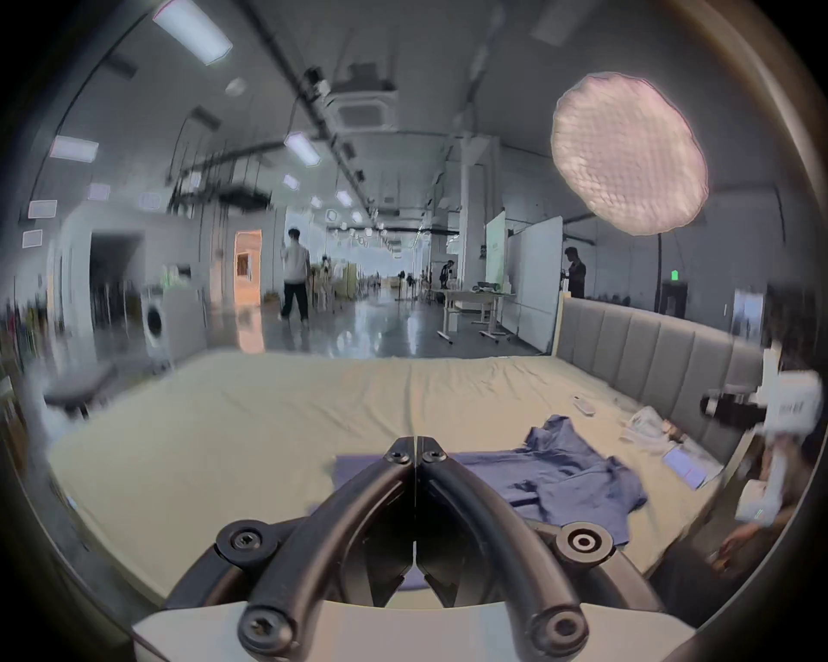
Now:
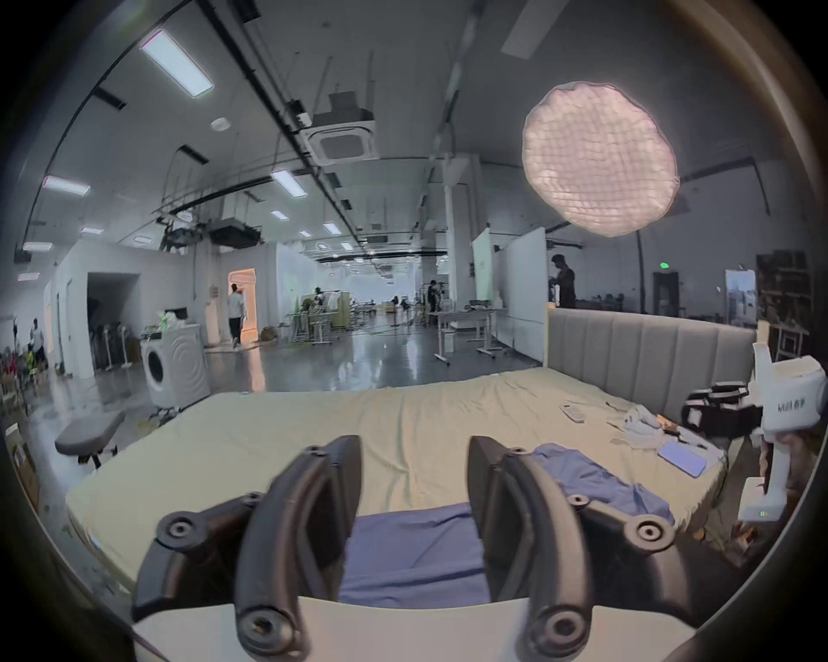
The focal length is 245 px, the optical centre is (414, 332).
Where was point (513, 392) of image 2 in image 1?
[522, 375]
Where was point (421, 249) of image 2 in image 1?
[432, 227]
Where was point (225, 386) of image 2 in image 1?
[223, 345]
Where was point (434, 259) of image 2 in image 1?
[445, 238]
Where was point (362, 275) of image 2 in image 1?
[370, 247]
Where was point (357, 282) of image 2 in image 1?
[364, 254]
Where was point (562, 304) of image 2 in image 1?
[575, 295]
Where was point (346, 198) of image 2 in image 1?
[361, 169]
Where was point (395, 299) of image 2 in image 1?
[401, 274]
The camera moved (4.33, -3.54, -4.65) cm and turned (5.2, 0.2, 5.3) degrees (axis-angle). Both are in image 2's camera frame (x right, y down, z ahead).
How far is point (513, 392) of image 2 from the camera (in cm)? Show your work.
Same point in image 1: (522, 375)
Lens distortion: small
With the camera's turn undone = (522, 375) rotated by (-5.2, -0.2, -5.3) degrees = (528, 388)
Shift in x = 528 - 513 = 15 px
Pixels from centre = 528 - 414 = 114 px
Depth = (focal length * move right - pixels from centre * move ahead) / shift = (245 * 4.33 - 114 * (-4.65)) / 15 = (1060.85 - (-530.1)) / 15 = 1590.95 / 15 = 106.1 cm
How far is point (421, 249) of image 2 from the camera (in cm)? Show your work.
Same point in image 1: (432, 227)
Lens distortion: small
With the camera's turn undone = (432, 227) rotated by (-5.2, -0.2, -5.3) degrees = (422, 251)
Shift in y = 251 - 249 = 2 px, too small to triangulate
Depth ≈ 731.3 cm
